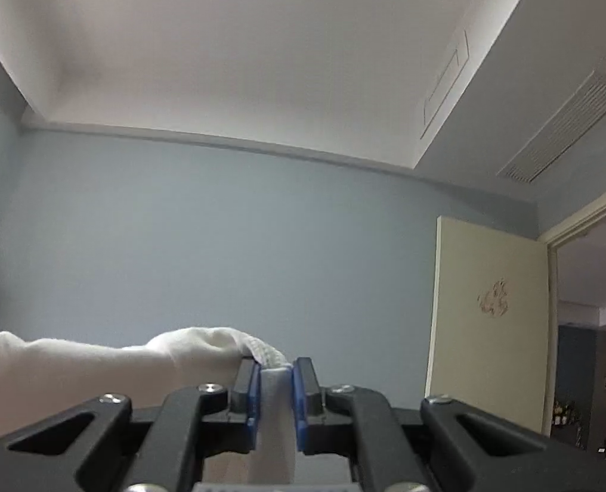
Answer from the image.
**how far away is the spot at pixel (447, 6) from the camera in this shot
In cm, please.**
Somewhere near 177.1 cm.

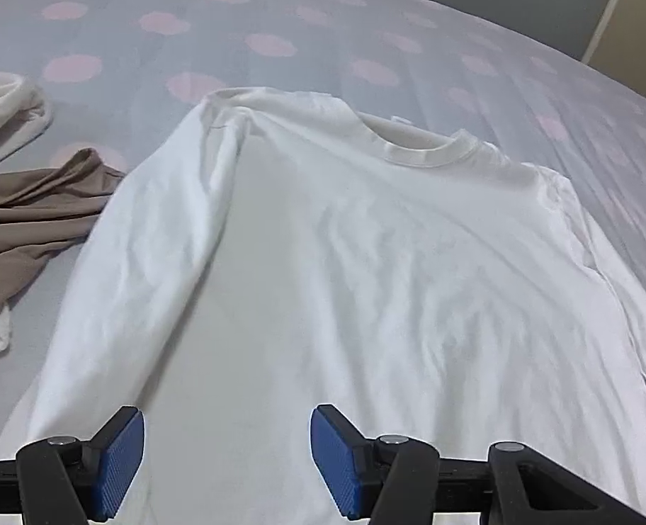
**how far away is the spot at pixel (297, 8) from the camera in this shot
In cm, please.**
Somewhere near 76.6 cm.

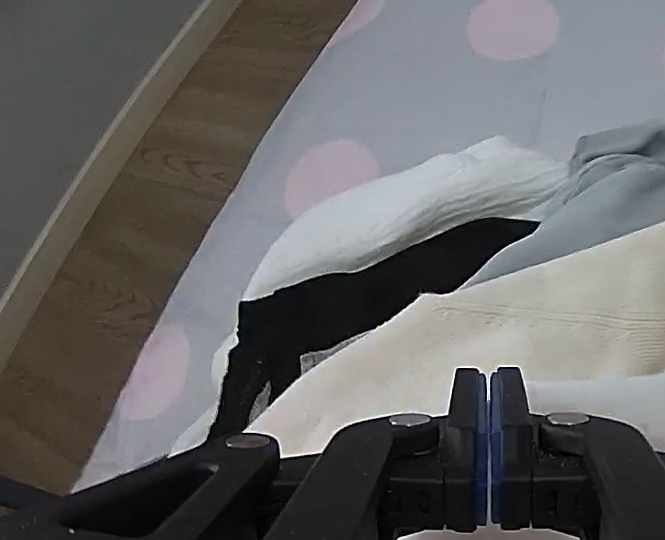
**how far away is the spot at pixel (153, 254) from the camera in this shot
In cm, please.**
Somewhere near 116.0 cm.

